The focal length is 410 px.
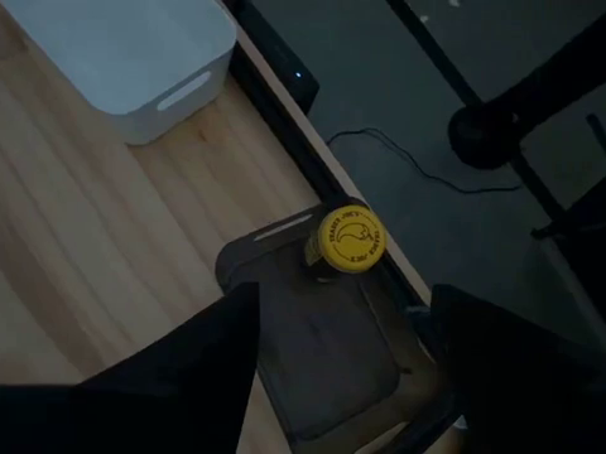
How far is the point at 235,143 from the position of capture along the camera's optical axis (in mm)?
419

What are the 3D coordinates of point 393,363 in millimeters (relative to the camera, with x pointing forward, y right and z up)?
(399, 89, -134)

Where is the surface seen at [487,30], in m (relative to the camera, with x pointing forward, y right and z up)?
(1.596, 0.730, 0.774)

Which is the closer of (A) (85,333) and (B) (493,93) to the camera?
(A) (85,333)

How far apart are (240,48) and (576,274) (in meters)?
1.43

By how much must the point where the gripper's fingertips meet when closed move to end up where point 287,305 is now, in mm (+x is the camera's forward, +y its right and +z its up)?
(282, -28, -56)

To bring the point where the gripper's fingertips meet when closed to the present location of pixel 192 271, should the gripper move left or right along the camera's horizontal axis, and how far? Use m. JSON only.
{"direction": "left", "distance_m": 0.115}

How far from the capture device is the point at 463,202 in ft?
4.62

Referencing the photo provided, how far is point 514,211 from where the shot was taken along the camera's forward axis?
1438 millimetres

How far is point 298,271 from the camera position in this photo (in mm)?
398

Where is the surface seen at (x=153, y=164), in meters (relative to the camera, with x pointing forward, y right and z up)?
(0.398, -0.144, 0.060)

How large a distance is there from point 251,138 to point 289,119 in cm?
4.3

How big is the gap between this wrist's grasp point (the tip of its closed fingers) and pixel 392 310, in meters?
0.32

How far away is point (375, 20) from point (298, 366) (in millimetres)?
1454

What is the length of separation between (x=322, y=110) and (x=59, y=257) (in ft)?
3.71

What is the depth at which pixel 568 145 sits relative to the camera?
1.55 metres

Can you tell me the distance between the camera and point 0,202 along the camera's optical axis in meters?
0.36

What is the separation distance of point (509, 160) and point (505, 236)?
0.28m

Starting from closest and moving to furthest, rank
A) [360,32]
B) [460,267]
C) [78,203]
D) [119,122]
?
[119,122] < [78,203] < [460,267] < [360,32]

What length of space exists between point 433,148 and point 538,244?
1.650ft

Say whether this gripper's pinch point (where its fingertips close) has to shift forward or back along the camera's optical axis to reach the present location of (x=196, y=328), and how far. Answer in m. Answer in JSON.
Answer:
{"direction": "back", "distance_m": 0.031}

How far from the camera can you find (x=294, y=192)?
1.377 feet

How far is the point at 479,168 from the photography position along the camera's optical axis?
4.747ft

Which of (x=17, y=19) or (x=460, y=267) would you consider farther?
(x=460, y=267)

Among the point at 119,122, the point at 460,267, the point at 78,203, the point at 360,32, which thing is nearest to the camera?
the point at 119,122

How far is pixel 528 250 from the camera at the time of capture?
4.637 ft

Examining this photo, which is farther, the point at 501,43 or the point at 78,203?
the point at 501,43
